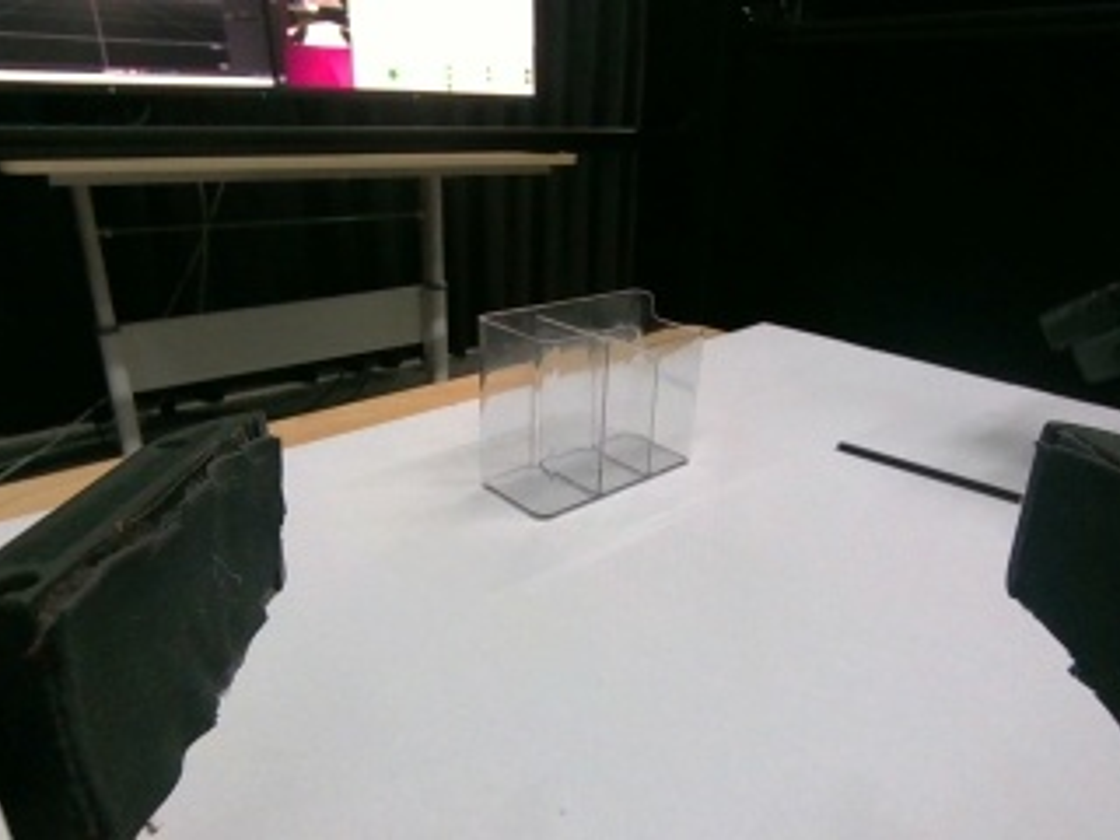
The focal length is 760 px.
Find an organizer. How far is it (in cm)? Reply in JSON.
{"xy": [593, 365], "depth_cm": 40.6}
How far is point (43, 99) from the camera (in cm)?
165.2
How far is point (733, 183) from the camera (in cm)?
150.1
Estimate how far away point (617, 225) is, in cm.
288.7
